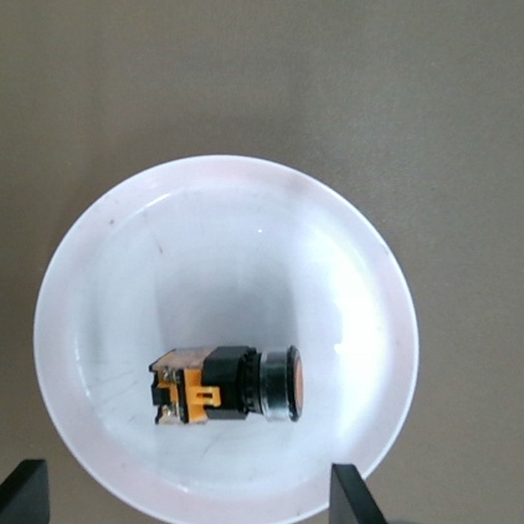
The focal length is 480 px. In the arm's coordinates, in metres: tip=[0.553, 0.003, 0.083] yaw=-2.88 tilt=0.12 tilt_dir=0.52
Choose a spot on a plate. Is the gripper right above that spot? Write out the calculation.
Plate: at (210, 248)
Where the gripper would land: (213, 416)
Gap right in the picture ≈ -0.004 m
Gap up in the picture ≈ 0.074 m
Picture right, in the arm's axes = (cos(yaw), sin(yaw)) = (cos(-2.88), sin(-2.88)) = (-0.966, -0.259)
Picture up, in the arm's axes = (-sin(yaw), cos(yaw)) = (0.259, -0.966)
Move = gap right · picture right + gap up · picture up = -0.004 · (-0.966, -0.259) + 0.074 · (0.259, -0.966) = (0.023, -0.070) m
Target = tip + move = (0.553, 0.003) + (0.023, -0.070) = (0.576, -0.067) m
Length of the move = √(0.023² + (-0.070)²) = 0.074 m
Lined up (within 0.02 m)? 0.074 ≥ 0.02, so no
